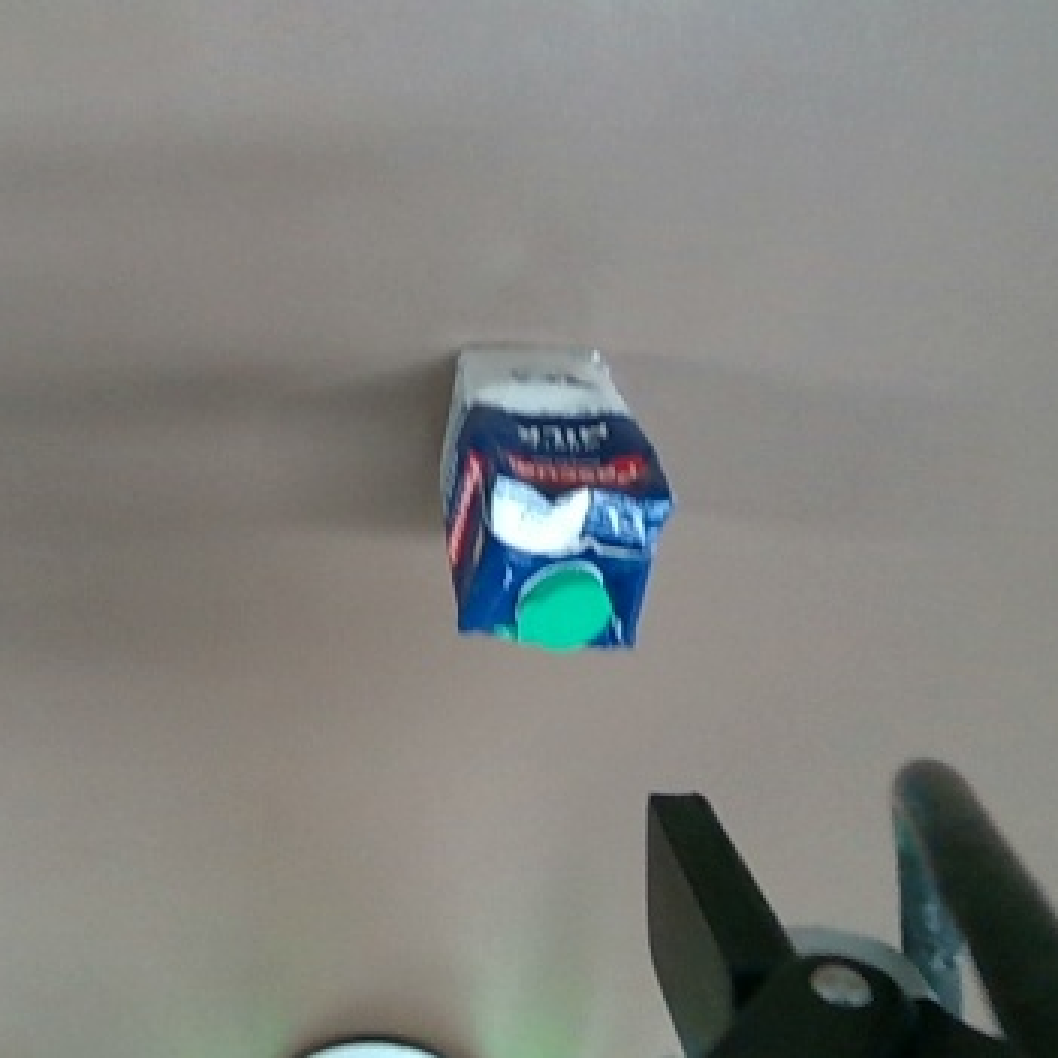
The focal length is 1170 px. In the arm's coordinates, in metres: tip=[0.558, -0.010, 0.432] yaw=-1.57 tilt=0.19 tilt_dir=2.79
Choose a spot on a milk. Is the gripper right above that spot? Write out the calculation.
Milk: at (550, 507)
Spot straight below the gripper: (405, 258)
Offset right in the picture: about 0.055 m
Offset up in the picture: about -0.051 m
Picture right, in the arm's axes = (cos(yaw), sin(yaw)) = (cos(-1.57), sin(-1.57)) = (0.001, -1.000)
Picture up, in the arm's axes = (-sin(yaw), cos(yaw)) = (1.000, 0.001)
Move = offset right * picture right + offset up * picture up = 0.055 * (0.001, -1.000) + (-0.051) * (1.000, 0.001) = (-0.051, -0.055) m
Target = tip + move = (0.558, -0.010) + (-0.051, -0.055) = (0.507, -0.065) m
Length of the move = sqrt((-0.051)^2 + (-0.055)^2) = 0.075 m
Lined up (within 0.02 m)? 0.075 >= 0.02, so no
